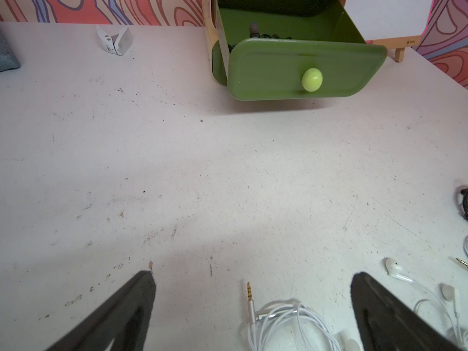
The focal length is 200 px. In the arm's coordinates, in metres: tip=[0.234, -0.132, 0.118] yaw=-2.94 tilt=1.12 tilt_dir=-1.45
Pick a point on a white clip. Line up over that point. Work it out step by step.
White clip: at (116, 44)
Where the gripper would land: (237, 305)
Offset right in the image ≈ -0.230 m
Offset up in the image ≈ 0.348 m
Image right, in the arm's axes = (cos(yaw), sin(yaw)) = (cos(-2.94), sin(-2.94)) = (-0.980, -0.200)
Image up, in the arm's axes = (-sin(yaw), cos(yaw)) = (0.200, -0.980)
Move = offset right × image right + offset up × image up = -0.230 × (-0.980, -0.200) + 0.348 × (0.200, -0.980) = (0.295, -0.295) m
Goal = tip + move = (0.234, -0.132) + (0.295, -0.295) = (0.529, -0.427) m
Distance to move = √(0.295² + (-0.295)²) = 0.417 m
Lined up already (within 0.02 m)? 0.417 ≥ 0.02, so no
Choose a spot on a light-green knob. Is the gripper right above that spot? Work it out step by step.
Light-green knob: at (312, 80)
Where the gripper would land: (237, 305)
Offset right in the image ≈ 0.066 m
Offset up in the image ≈ 0.199 m
Image right, in the arm's axes = (cos(yaw), sin(yaw)) = (cos(-2.94), sin(-2.94)) = (-0.980, -0.200)
Image up, in the arm's axes = (-sin(yaw), cos(yaw)) = (0.200, -0.980)
Move = offset right × image right + offset up × image up = 0.066 × (-0.980, -0.200) + 0.199 × (0.200, -0.980) = (-0.025, -0.208) m
Goal = tip + move = (0.234, -0.132) + (-0.025, -0.208) = (0.209, -0.340) m
Distance to move = √((-0.025)² + (-0.208)²) = 0.209 m
Lined up (within 0.02 m)? 0.209 ≥ 0.02, so no
